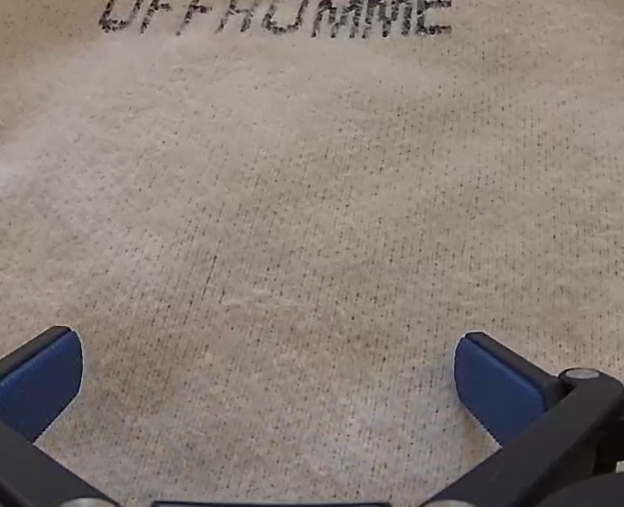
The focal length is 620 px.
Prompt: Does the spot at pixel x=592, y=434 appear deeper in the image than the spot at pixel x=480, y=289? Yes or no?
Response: no

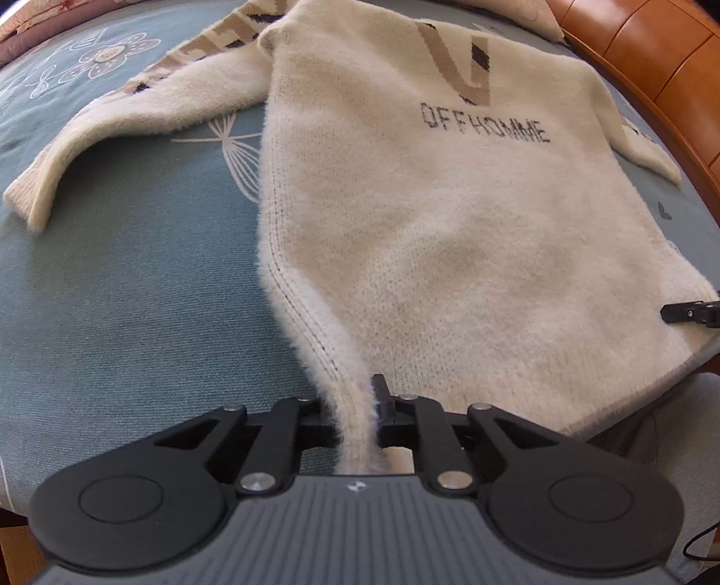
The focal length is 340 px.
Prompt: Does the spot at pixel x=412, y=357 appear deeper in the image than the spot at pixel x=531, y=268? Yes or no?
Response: no

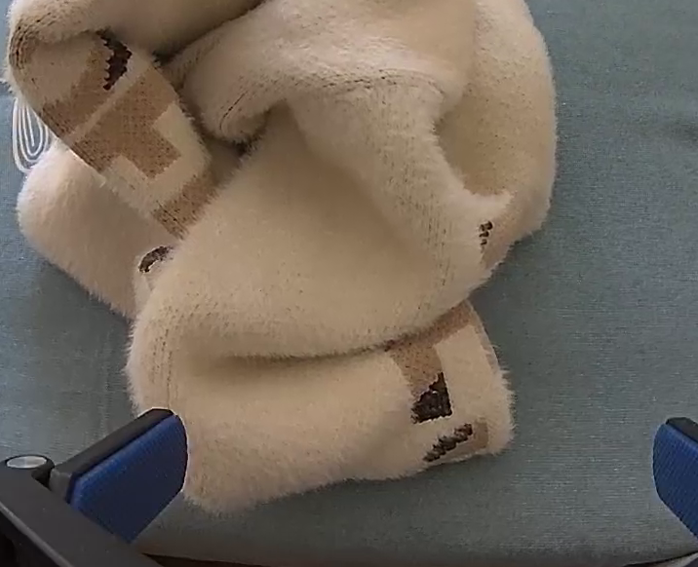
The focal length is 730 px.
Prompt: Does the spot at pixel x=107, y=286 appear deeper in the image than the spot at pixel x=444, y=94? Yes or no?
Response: yes

